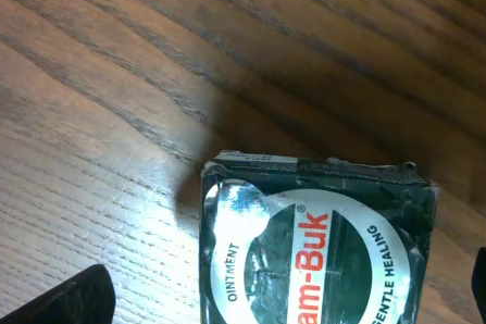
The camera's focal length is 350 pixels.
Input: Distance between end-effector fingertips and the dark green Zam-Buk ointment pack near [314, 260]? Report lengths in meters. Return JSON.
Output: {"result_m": 0.012}
